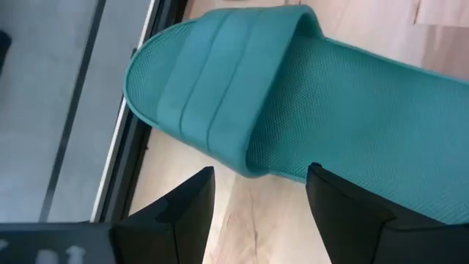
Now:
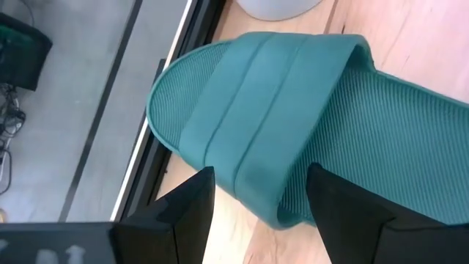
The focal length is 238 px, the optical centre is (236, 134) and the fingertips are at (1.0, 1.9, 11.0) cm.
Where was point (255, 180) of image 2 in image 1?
[224, 134]
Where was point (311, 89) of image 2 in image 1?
[267, 53]
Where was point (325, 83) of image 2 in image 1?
[278, 48]
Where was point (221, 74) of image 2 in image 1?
[190, 48]
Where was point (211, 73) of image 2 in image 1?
[181, 49]
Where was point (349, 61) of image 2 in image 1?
[297, 29]
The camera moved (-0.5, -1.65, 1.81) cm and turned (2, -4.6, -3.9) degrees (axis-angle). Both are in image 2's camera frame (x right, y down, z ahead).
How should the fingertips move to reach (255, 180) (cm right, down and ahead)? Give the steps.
Match in image 1: (224, 134)
Lens distortion: small
Without the rotation = (224, 134) rotated by (-2, 4.6, 3.9) degrees = (243, 142)
Parallax in y = 142 - 180 = -38 px
Pixels from centre = 142 - 134 = 8 px
Depth = (focal length * move down - pixels from centre * move ahead) / parallax = (238 * (-1.65) - 8 * 1.81) / (-38) = (-392.7 - 14.48) / (-38) = -407.18 / (-38) = 10.7 cm
Right of the camera = (x - centre x) * depth / focal length = (255 - 236) * 10.7 / 238 = 0.9 cm
Down from the camera = (y - centre y) * depth / focal length = (180 - 134) * 10.7 / 238 = 2.1 cm
From the fingertips = (right, down, depth) - fingertips = (0.9, 2.1, 10.7) - (1.0, 1.9, 11.0) = (-0.1, 0.2, -0.3) cm
Between the fingers? yes
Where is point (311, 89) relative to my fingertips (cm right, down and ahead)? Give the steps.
Match in image 1: (267, 53)
Lens distortion: small
Without the rotation = (267, 53) rotated by (-2, 4.6, 3.9) degrees = (291, 64)
Parallax in y = 64 - 89 = -25 px
Pixels from centre = 64 - 134 = -70 px
Depth = (focal length * move down - pixels from centre * move ahead) / parallax = (238 * (-1.65) - (-70) * 1.81) / (-25) = (-392.7 - (-126.7)) / (-25) = -266 / (-25) = 10.6 cm
Right of the camera = (x - centre x) * depth / focal length = (311 - 236) * 10.6 / 238 = 3.3 cm
Down from the camera = (y - centre y) * depth / focal length = (89 - 134) * 10.6 / 238 = -2.0 cm
From the fingertips = (right, down, depth) - fingertips = (3.3, -2.0, 10.6) - (1.0, 1.9, 11.0) = (2.3, -3.9, -0.4) cm
Between the fingers? no
